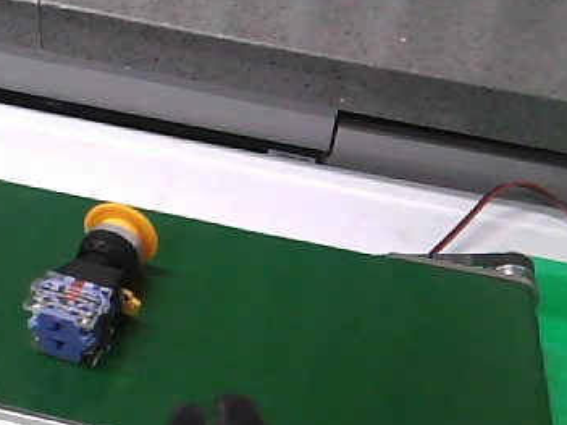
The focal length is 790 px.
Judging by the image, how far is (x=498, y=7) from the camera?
67.1 centimetres

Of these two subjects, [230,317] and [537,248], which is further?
[537,248]

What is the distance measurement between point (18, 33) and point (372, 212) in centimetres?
29.1

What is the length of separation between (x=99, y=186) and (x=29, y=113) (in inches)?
4.36

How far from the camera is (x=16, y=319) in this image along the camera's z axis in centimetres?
36.1

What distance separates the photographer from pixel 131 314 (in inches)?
14.59

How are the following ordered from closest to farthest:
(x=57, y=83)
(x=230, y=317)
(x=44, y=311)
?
1. (x=44, y=311)
2. (x=230, y=317)
3. (x=57, y=83)

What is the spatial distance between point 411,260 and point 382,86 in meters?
0.17

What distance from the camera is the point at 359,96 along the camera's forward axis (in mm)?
572

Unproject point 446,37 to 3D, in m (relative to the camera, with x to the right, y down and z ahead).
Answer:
(0.119, -0.128, 0.610)

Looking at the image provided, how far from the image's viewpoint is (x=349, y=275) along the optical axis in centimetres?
41.9

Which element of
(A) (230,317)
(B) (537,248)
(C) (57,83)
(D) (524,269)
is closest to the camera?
(A) (230,317)

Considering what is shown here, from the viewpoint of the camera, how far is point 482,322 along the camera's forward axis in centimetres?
40.4

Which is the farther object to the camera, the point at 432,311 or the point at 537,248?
the point at 537,248

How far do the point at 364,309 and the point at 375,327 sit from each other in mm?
12

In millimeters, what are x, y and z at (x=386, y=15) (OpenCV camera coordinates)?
(78, -150, 629)

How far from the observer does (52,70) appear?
1.988 ft

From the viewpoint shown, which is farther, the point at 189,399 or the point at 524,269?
the point at 524,269

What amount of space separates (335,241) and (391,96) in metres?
0.11

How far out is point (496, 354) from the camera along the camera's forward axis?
0.39 m

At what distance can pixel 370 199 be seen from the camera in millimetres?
595

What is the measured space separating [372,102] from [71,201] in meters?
0.24

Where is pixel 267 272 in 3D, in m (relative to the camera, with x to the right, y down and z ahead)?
(-0.008, 0.031, 0.411)
